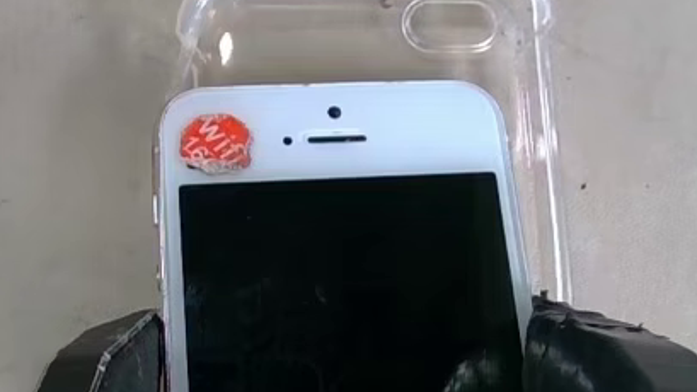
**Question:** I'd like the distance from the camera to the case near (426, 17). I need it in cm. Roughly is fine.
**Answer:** Roughly 12 centimeters

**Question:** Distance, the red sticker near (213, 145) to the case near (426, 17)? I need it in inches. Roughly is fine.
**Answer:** Roughly 2 inches

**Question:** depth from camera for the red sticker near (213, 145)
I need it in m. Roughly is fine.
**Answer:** Roughly 0.10 meters

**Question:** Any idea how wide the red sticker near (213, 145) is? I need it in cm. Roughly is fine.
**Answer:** Roughly 1 centimeter

